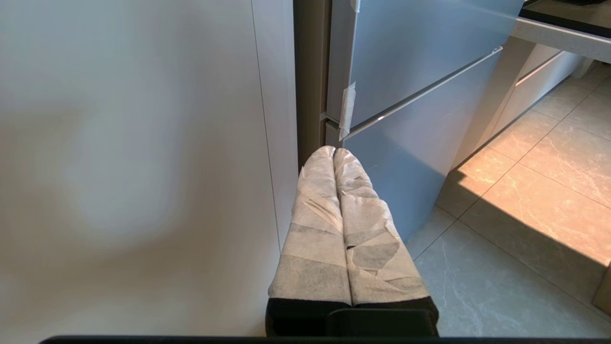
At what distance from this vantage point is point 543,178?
1.534 metres

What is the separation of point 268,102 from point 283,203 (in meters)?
0.255

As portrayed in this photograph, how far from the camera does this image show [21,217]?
1.109 feet

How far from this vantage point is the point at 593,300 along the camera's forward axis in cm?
112.5

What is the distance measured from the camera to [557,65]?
5.425ft

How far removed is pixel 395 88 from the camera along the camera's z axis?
0.559 meters

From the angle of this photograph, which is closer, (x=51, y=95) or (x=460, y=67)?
(x=51, y=95)

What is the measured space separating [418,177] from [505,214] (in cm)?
75.5

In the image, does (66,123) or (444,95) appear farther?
(444,95)

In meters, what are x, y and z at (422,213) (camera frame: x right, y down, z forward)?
(0.453, 0.144, 1.204)

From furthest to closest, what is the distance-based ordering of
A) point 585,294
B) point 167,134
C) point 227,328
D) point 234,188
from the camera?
1. point 585,294
2. point 227,328
3. point 234,188
4. point 167,134

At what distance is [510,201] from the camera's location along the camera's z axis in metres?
1.441

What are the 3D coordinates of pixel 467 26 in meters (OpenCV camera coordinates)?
(0.317, -0.294, 0.603)

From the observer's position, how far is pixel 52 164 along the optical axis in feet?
1.080

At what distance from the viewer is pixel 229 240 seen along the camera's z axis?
610 mm

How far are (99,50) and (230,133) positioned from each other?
0.645 feet

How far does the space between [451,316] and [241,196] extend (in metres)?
0.950

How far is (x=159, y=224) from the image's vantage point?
1.544 ft

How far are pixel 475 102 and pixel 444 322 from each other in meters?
0.748

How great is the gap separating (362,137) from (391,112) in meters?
0.084

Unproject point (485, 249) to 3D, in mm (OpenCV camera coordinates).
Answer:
(745, 303, 1278)

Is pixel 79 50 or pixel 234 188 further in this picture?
pixel 234 188

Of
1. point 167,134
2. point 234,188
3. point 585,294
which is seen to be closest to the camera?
point 167,134
